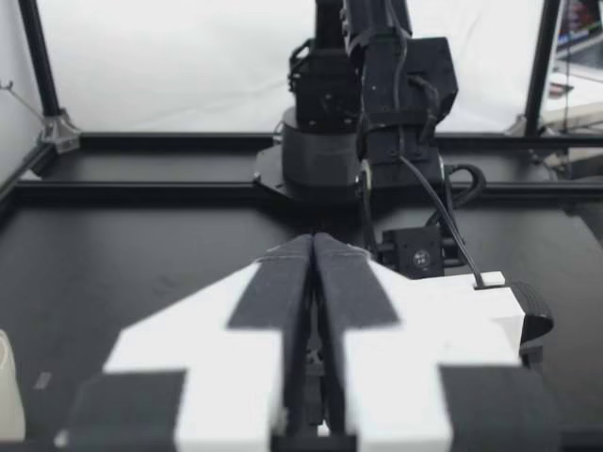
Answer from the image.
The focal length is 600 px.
In this picture, how far from the camera is pixel (112,140)? Use a full sentence.
Answer:
The photo places pixel (112,140) at a depth of 840 millimeters.
Looking at this photo, what's the depth of pixel (89,333)? Use a full sentence.
Answer:
From the viewpoint of this photo, pixel (89,333) is 559 millimeters away.
Checking: how far is pixel (162,173) from my camera right now? Use a full sentence.
Answer:
The depth of pixel (162,173) is 785 millimeters.
